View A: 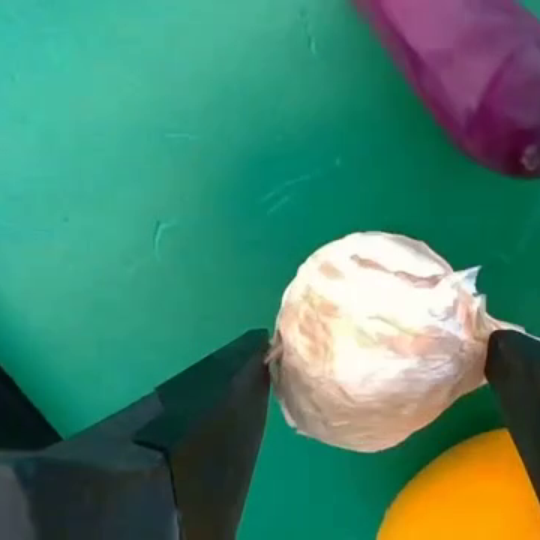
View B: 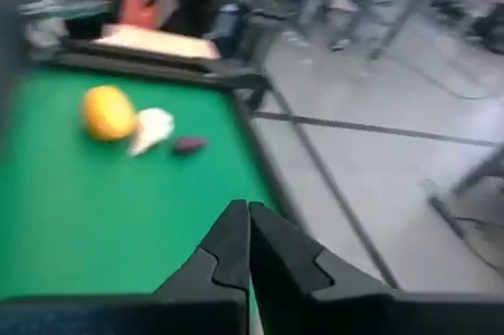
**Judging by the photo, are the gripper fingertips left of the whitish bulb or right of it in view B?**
right

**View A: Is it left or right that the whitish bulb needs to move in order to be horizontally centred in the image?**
left

